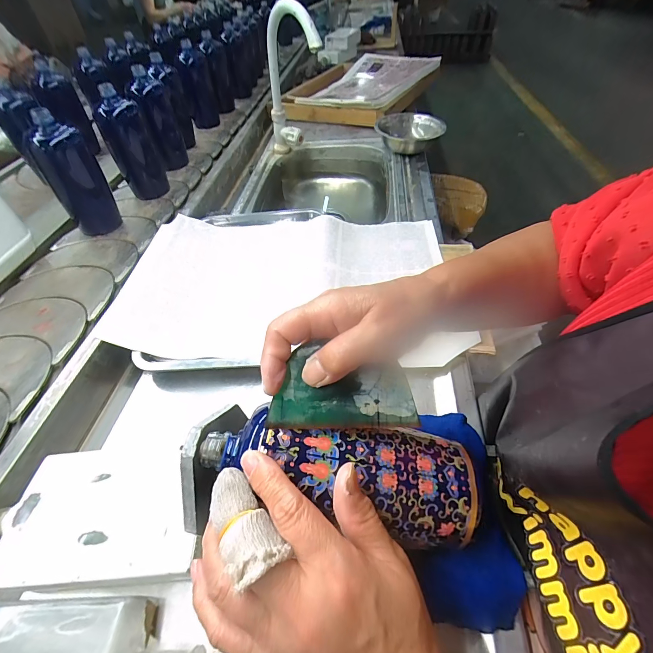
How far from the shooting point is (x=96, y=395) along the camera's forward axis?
0.42m

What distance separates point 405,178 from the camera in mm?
710

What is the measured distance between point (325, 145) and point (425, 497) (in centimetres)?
93.3

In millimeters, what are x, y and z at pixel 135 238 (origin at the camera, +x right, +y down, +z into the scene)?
(-349, -161, 600)

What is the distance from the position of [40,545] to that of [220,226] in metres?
0.51

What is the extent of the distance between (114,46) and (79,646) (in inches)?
53.66

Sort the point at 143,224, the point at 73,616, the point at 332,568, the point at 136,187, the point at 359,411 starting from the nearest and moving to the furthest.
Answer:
the point at 332,568, the point at 359,411, the point at 73,616, the point at 143,224, the point at 136,187

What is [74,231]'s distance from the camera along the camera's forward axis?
62.1 cm

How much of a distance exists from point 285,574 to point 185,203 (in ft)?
2.33

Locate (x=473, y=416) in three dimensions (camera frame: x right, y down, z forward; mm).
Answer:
(161, 99, 360)

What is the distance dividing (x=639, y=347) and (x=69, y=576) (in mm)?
424

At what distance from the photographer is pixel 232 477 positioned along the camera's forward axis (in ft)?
0.62

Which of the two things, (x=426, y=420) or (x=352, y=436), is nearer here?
(x=352, y=436)

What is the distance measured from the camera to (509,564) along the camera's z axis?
0.768 feet

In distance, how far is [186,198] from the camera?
2.303ft

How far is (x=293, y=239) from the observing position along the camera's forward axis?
0.53 metres

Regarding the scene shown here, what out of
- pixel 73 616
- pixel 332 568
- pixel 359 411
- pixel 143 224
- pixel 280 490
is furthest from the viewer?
pixel 143 224

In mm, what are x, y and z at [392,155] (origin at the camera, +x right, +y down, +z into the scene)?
(162, -418, 804)

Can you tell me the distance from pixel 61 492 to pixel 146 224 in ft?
1.61

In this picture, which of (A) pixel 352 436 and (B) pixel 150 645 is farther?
(B) pixel 150 645

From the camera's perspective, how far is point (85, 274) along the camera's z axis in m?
0.55

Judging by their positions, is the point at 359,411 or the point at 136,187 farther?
the point at 136,187

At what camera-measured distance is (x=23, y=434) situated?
354 mm
